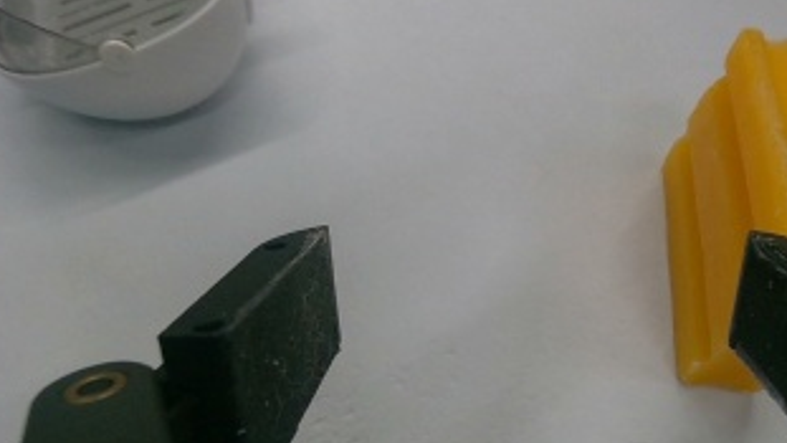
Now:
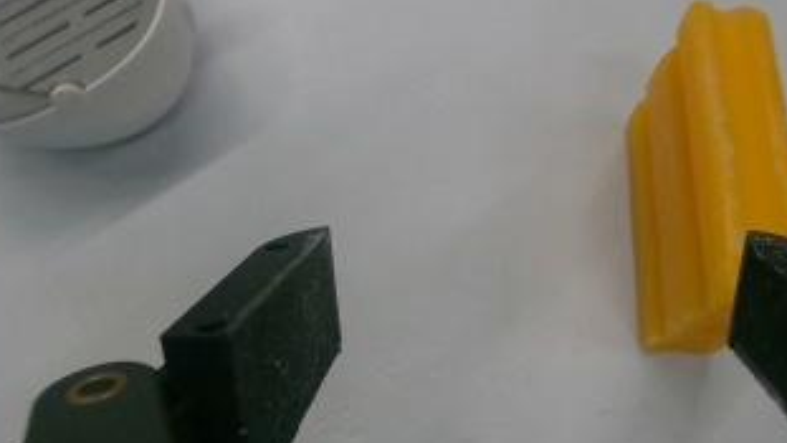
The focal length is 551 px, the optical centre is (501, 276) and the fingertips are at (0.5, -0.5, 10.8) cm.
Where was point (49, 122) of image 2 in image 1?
[91, 80]
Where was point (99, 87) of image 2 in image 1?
[149, 49]
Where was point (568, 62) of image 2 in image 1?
[606, 102]
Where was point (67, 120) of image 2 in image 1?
[110, 78]
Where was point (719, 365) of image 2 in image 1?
[765, 407]
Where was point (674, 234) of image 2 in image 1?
[723, 248]
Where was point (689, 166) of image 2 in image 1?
[741, 177]
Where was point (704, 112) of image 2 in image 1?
[759, 122]
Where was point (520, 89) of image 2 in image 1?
[558, 121]
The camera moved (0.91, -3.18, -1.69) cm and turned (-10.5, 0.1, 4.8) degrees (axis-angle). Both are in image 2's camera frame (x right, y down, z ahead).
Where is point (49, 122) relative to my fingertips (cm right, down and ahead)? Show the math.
Match in image 1: (91, 80)
Lens distortion: small
With the camera's turn undone = (91, 80) rotated by (10.5, -0.1, -4.8) degrees = (35, -4)
Parallax in y = -4 − 122 = -126 px
Pixels from centre = -4 − 276 = -280 px
Depth = (focal length × move down − pixels from centre × move ahead) / parallax = (551 × (-3.18) − (-280) × (-1.69)) / (-126) = (-1752.18 − 473.2) / (-126) = -2225.38 / (-126) = 17.7 cm
Right of the camera ≈ -14.7 cm
Down from the camera ≈ -5.0 cm
Offset = (right, down, depth) − fingertips = (-14.7, -5.0, 17.7) − (0.5, -0.5, 10.8) = (-15.2, -4.5, 6.9) cm
Is that point where the fingertips would close? no
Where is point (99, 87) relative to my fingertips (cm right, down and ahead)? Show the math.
Match in image 1: (149, 49)
Lens distortion: small
With the camera's turn undone = (149, 49) rotated by (10.5, -0.1, -4.8) degrees = (90, -46)
Parallax in y = -46 − 87 = -133 px
Pixels from centre = -46 − 276 = -322 px
Depth = (focal length × move down − pixels from centre × move ahead) / parallax = (551 × (-3.18) − (-322) × (-1.69)) / (-133) = (-1752.18 − 544.18) / (-133) = -2296.36 / (-133) = 17.3 cm
Right of the camera ≈ -12.8 cm
Down from the camera ≈ -6.0 cm
Offset = (right, down, depth) − fingertips = (-12.8, -6.0, 17.3) − (0.5, -0.5, 10.8) = (-13.3, -5.5, 6.5) cm
Is that point where the fingertips would close? no
